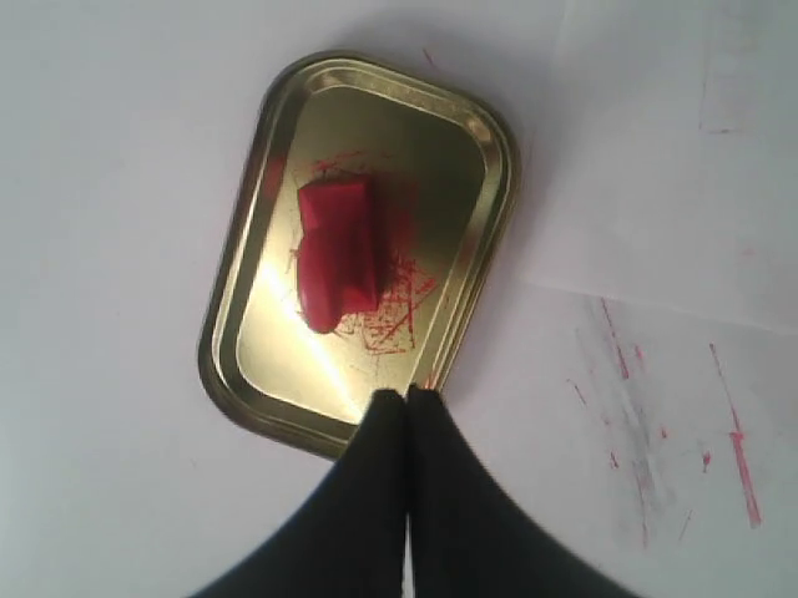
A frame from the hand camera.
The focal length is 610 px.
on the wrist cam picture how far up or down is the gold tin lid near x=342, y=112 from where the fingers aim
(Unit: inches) 2.0 up
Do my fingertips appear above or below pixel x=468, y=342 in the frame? below
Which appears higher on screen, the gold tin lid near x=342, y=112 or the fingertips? the gold tin lid near x=342, y=112
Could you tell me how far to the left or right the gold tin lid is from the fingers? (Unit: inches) 0.8 to the left
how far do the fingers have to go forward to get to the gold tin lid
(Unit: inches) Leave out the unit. 4.1
